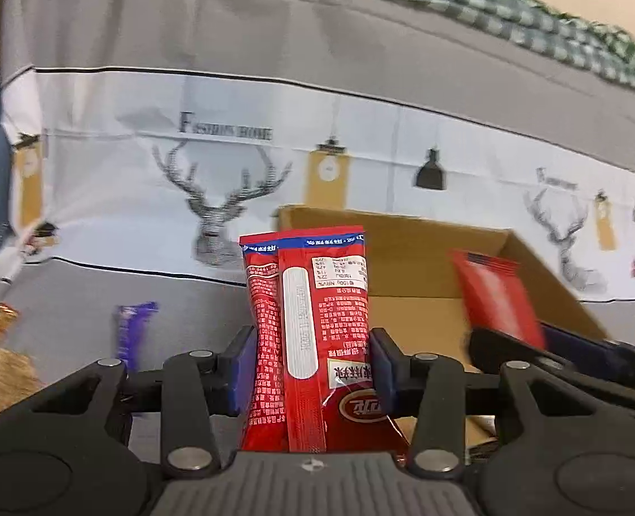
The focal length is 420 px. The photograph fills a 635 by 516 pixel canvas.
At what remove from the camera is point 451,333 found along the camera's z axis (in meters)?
0.449

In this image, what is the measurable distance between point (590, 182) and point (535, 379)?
86.4 centimetres

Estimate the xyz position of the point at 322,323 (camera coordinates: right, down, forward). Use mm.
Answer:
(2, 24, 152)

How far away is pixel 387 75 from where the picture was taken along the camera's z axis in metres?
0.583

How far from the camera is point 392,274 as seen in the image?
1.511ft

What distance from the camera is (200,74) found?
20.28 inches

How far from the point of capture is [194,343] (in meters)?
0.389

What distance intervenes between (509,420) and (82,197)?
22.47 inches

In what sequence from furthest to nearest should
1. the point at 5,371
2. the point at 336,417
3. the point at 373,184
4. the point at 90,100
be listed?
the point at 373,184
the point at 90,100
the point at 5,371
the point at 336,417

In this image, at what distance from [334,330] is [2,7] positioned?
578 millimetres

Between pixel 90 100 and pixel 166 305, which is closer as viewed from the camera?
pixel 166 305

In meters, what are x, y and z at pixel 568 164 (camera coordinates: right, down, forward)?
(0.507, -0.181, 0.719)

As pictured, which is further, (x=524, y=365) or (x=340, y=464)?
(x=524, y=365)

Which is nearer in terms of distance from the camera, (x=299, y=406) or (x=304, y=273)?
(x=299, y=406)

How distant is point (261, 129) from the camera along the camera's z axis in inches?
21.95

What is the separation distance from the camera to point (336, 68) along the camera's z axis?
560 mm

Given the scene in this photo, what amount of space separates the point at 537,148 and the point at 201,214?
1.990 ft

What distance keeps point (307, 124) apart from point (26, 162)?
38.1cm

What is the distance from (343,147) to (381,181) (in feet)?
0.259

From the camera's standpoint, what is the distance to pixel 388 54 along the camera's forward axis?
57.2cm

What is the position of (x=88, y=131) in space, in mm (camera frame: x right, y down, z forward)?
(-313, -169, 491)

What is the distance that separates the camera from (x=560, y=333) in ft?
0.590

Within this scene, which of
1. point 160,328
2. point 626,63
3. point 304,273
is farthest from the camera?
point 626,63
